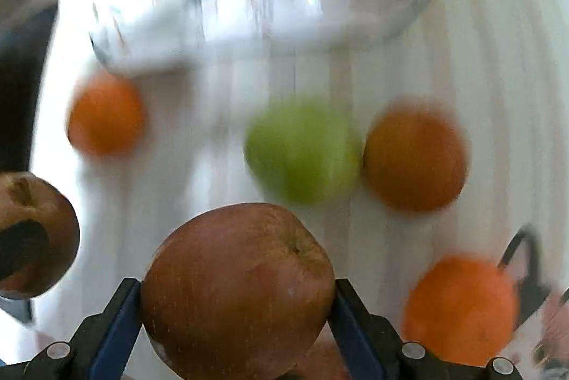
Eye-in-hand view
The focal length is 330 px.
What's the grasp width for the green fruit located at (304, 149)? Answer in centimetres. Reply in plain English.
The green fruit located at (304, 149) has a width of 6 cm.
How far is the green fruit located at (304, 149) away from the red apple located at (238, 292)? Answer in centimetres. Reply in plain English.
A string stretched from the green fruit located at (304, 149) to the red apple located at (238, 292) would measure 9 cm.
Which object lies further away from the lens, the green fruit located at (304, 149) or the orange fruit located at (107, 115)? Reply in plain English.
From the camera's viewpoint, the farther of the green fruit located at (304, 149) and the orange fruit located at (107, 115) is the orange fruit.
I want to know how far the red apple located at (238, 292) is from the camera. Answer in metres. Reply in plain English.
In this image, the depth of the red apple located at (238, 292) is roughly 0.09 m.
